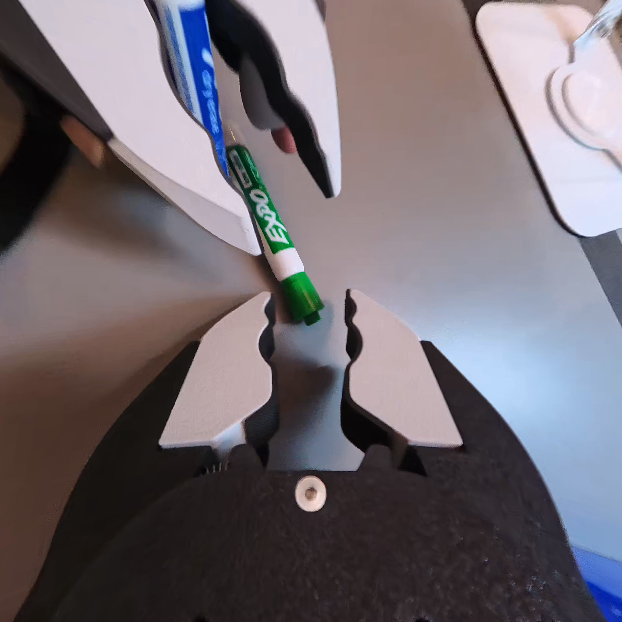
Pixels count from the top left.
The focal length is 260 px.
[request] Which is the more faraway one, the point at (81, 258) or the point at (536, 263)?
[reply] point at (536, 263)
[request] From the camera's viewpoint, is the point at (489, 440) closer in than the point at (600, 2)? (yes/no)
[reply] yes
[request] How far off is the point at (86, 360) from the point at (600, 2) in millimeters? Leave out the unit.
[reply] 579
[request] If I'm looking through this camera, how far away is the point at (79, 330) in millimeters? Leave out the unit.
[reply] 127
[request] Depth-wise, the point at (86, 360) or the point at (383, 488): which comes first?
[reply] point at (383, 488)
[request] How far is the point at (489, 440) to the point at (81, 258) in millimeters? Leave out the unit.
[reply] 183
